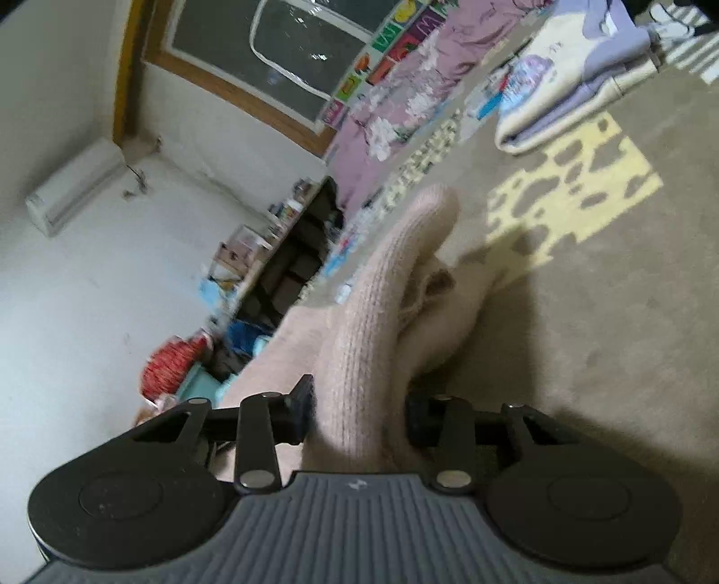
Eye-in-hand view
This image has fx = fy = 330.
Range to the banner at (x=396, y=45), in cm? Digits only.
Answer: 120.4
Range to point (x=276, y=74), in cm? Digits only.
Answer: 150.6
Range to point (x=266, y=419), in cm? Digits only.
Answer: 7.9
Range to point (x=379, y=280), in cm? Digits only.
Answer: 11.4
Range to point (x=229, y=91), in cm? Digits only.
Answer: 164.4
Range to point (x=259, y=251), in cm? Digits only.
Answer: 199.3
